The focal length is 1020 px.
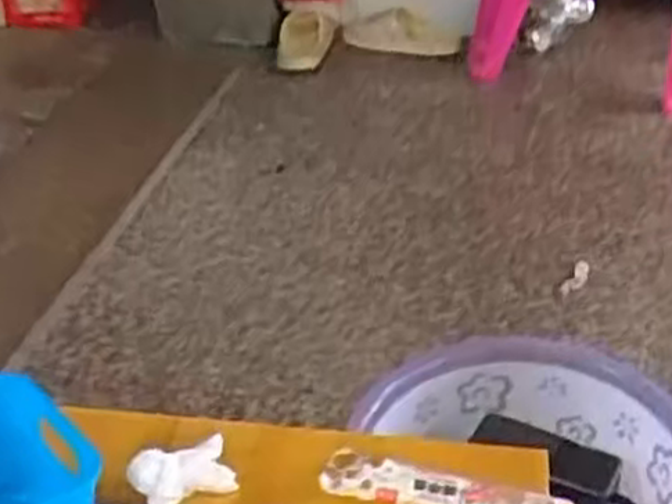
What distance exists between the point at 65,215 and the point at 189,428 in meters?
1.053

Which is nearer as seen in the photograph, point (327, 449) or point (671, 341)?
point (327, 449)

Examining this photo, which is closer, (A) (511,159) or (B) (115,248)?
(B) (115,248)

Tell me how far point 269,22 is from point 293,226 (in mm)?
521

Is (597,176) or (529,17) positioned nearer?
(597,176)

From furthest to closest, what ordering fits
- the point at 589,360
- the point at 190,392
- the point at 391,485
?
1. the point at 190,392
2. the point at 589,360
3. the point at 391,485

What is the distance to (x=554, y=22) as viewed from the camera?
207.9cm

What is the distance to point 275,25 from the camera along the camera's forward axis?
196.1 centimetres

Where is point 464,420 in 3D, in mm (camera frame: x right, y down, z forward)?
(121, 158, 956)

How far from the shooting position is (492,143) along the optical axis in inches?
69.93

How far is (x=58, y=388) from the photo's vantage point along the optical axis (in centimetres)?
134.2

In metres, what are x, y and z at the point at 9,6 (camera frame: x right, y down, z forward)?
(-0.679, -0.512, 2.168)

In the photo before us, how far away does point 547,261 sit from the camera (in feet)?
5.002

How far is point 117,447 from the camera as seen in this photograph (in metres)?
0.592

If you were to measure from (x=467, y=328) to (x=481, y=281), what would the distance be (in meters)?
0.092

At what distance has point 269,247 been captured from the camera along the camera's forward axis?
154.5 centimetres

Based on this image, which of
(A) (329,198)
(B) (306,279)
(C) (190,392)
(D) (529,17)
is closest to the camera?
(C) (190,392)

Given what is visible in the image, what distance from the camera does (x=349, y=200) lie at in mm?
1651

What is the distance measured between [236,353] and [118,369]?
0.152 metres

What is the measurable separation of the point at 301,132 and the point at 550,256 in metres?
0.520

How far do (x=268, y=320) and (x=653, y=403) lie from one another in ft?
2.223

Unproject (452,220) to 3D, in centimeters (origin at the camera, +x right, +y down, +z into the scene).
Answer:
(18.3, -4.9, 160.3)

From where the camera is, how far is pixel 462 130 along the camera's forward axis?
72.00 inches
